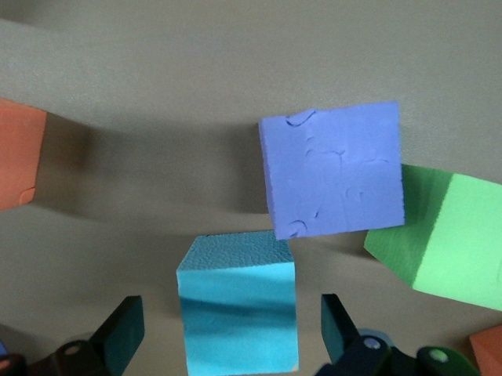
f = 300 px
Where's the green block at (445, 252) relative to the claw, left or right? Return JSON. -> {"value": "right"}
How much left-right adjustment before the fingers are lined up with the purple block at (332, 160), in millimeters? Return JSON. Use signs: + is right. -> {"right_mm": 47}
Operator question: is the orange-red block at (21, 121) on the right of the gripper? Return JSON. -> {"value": false}
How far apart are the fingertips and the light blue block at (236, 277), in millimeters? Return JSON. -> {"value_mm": 22}
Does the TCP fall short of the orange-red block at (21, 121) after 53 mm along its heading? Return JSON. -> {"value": false}
